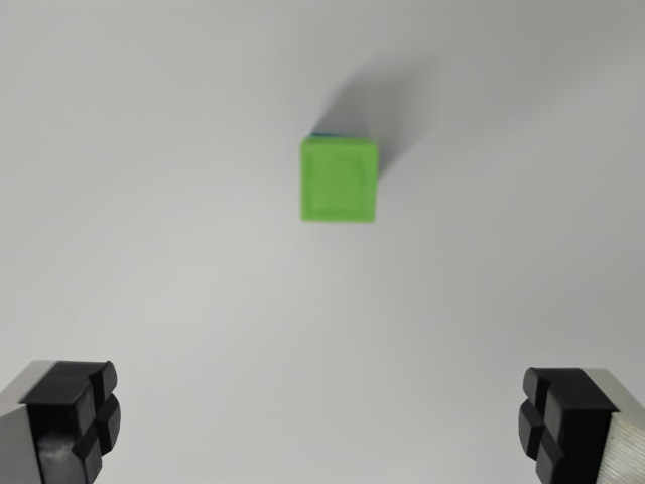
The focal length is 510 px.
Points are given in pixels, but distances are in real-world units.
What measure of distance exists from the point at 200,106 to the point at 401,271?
9.25 inches

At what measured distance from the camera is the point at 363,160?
35.4 centimetres

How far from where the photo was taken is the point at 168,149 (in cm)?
45.5

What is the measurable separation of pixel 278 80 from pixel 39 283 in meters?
0.300

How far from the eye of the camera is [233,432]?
0.537 metres

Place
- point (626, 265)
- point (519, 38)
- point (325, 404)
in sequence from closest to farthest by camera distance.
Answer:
point (519, 38)
point (626, 265)
point (325, 404)

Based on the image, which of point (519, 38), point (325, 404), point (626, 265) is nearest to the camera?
point (519, 38)

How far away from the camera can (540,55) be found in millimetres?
426

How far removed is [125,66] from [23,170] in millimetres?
136

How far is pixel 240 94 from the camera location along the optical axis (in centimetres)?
44.0

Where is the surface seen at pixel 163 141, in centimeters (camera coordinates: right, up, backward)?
(-14.7, 9.0, -45.3)

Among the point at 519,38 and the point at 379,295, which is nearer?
the point at 519,38

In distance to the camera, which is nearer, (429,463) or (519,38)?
(519,38)

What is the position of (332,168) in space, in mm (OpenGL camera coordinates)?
(1, 52, -355)

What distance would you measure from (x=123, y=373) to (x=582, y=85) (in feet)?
1.655

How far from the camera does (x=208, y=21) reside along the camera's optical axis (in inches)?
16.68

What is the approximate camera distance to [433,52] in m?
0.427

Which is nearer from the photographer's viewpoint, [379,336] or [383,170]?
[383,170]

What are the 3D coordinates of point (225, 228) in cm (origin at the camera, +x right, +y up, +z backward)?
(-9.8, 1.4, -47.4)

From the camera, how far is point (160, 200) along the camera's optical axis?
1.534ft

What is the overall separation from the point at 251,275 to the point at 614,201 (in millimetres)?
337

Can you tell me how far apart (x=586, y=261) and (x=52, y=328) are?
51.5 cm

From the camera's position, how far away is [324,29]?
16.68 inches
